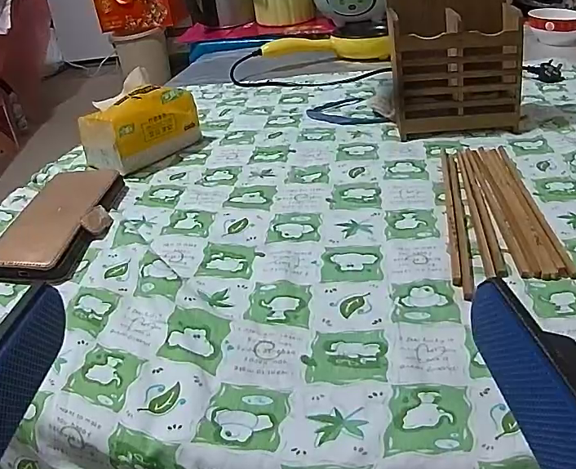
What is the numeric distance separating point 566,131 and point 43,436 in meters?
0.571

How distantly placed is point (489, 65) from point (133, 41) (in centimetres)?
190.4

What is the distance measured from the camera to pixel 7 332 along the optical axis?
0.287 ft

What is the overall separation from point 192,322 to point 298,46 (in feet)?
2.241

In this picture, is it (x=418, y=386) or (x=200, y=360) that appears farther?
(x=200, y=360)

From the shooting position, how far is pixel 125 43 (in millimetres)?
2042

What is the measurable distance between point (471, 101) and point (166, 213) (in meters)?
0.343

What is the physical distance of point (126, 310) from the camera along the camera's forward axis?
0.334 metres

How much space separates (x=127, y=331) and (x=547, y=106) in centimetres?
54.5

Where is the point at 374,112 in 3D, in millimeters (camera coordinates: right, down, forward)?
(110, -152, 614)

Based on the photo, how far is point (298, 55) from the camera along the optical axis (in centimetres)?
92.9

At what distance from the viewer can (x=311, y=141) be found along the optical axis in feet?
1.827

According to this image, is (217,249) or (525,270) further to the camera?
(217,249)

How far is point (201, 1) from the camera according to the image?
1181mm

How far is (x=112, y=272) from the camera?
1.218ft

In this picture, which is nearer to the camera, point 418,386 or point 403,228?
point 418,386

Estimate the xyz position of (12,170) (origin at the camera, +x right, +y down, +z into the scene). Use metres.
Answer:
(-1.061, -0.212, 1.722)

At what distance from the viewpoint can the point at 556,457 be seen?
0.238 ft

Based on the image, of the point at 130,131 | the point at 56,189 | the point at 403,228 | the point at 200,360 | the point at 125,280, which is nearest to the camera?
the point at 200,360

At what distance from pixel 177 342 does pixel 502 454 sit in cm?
20.0

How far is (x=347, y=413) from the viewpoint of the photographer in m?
0.253

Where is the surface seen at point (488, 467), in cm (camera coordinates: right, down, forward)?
(9.4, 11.5, 20.9)

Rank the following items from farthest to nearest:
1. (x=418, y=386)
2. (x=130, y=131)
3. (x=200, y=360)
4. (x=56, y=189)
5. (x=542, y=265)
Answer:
(x=130, y=131), (x=56, y=189), (x=542, y=265), (x=200, y=360), (x=418, y=386)
